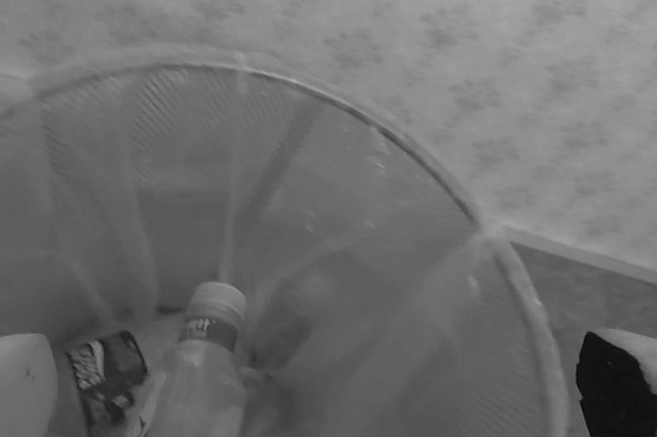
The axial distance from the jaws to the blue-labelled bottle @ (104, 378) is 19.0 centimetres.
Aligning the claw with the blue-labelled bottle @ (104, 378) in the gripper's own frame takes 14.0 centimetres to the left and 21.8 centimetres down.
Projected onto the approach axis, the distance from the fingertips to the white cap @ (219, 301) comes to 23.1 centimetres.
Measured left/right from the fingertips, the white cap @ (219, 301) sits 6.6 centimetres to the left.
